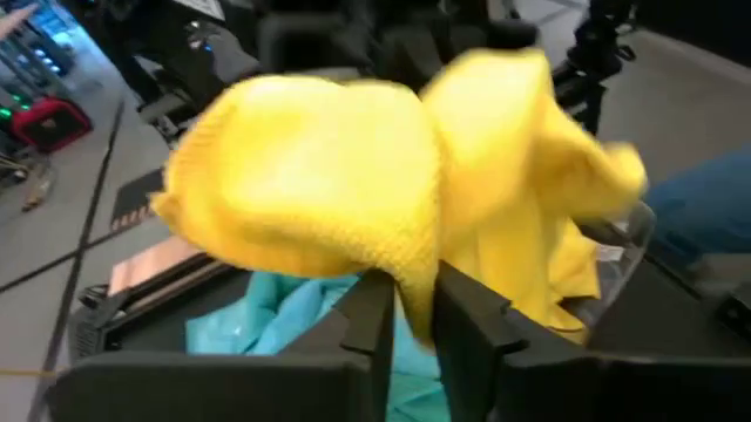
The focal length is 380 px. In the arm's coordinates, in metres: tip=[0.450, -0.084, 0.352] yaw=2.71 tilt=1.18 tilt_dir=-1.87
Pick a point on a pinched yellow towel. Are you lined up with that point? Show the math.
Pinched yellow towel: pixel (335, 179)
Where the gripper would land if it went straight down: (413, 280)
Gap right in the picture ≈ -0.016 m
Gap up in the picture ≈ 0.020 m
Picture right, in the arm's axes = (cos(yaw), sin(yaw)) = (cos(2.71), sin(2.71)) = (-0.908, 0.418)
Picture up, in the arm's axes = (-sin(yaw), cos(yaw)) = (-0.418, -0.908)
Move = gap right × picture right + gap up × picture up = -0.016 × (-0.908, 0.418) + 0.020 × (-0.418, -0.908) = (0.006, -0.025) m
New position = tip + move = (0.450, -0.084) + (0.006, -0.025) = (0.456, -0.109) m
Length of the move = √(0.006² + (-0.025)²) = 0.026 m
Lined up (within 0.02 m)? 0.026 ≥ 0.02, so no
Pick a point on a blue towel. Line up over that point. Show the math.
Blue towel: pixel (259, 324)
Where the gripper would land if it went straight down: (413, 280)
Gap right in the picture ≈ -0.221 m
Gap up in the picture ≈ 0.153 m (measured parallel to the ground, though from here the point appears below the landing spot)
Picture right, in the arm's axes = (cos(yaw), sin(yaw)) = (cos(2.71), sin(2.71)) = (-0.908, 0.418)
Picture up, in the arm's axes = (-sin(yaw), cos(yaw)) = (-0.418, -0.908)
Move = gap right × picture right + gap up × picture up = -0.221 × (-0.908, 0.418) + 0.153 × (-0.418, -0.908) = (0.137, -0.231) m
New position = tip + move = (0.450, -0.084) + (0.137, -0.231) = (0.587, -0.315) m
Length of the move = √(0.137² + (-0.231)²) = 0.269 m
Already lined up (within 0.02 m)? 0.269 ≥ 0.02, so no
